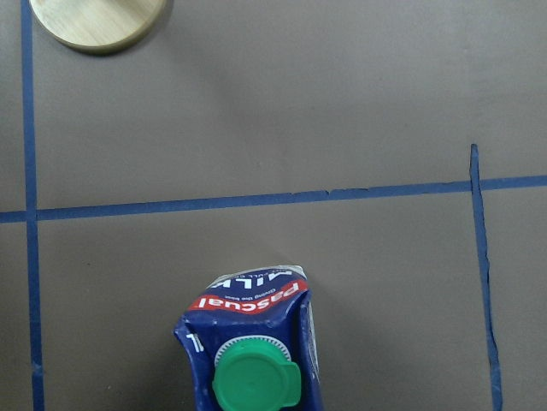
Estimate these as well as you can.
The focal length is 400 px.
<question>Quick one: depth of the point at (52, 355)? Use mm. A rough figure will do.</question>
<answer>343</answer>
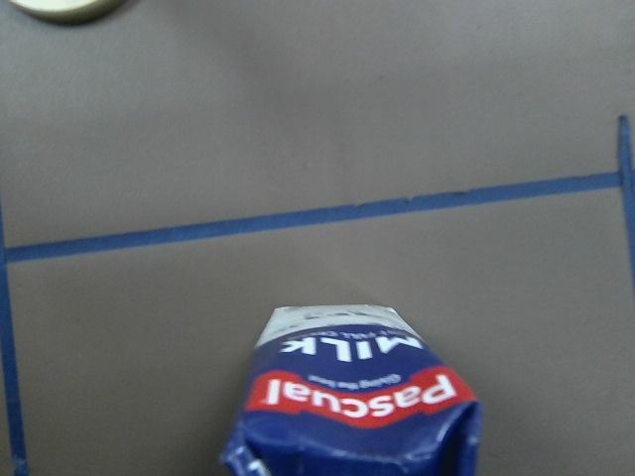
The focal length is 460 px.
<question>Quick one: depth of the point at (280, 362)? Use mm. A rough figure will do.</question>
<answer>177</answer>
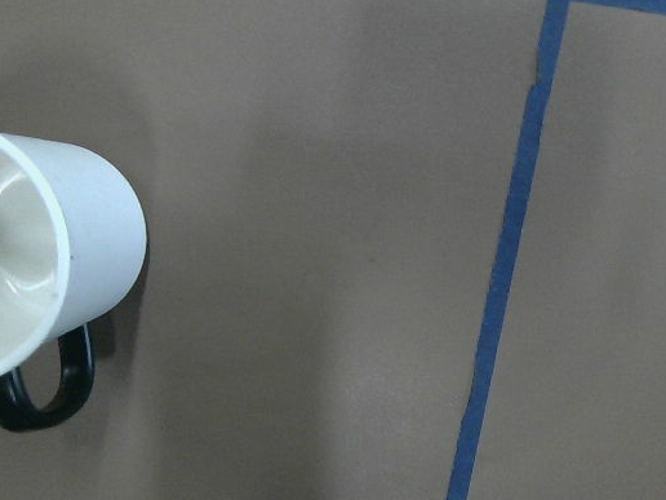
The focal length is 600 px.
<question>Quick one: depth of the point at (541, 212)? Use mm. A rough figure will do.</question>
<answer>279</answer>
